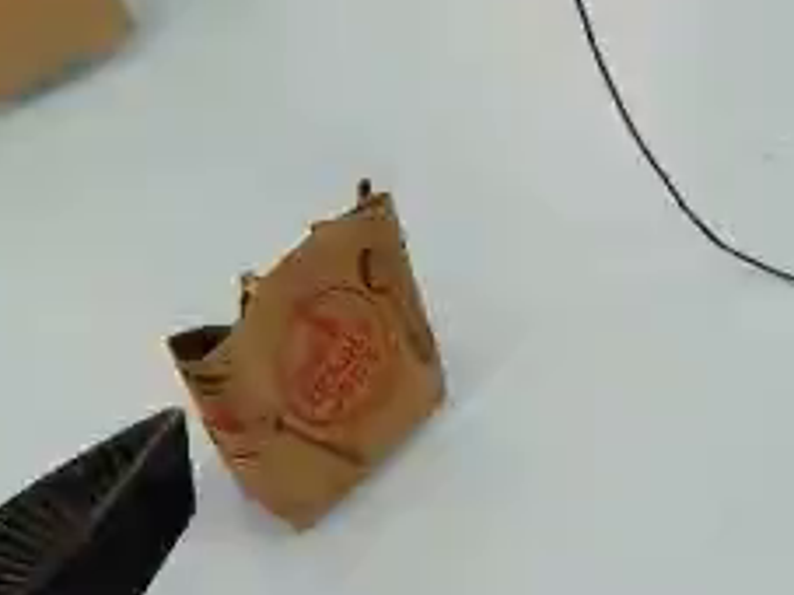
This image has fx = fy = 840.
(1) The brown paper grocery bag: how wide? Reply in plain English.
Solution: The width across the brown paper grocery bag works out to 35.2cm.
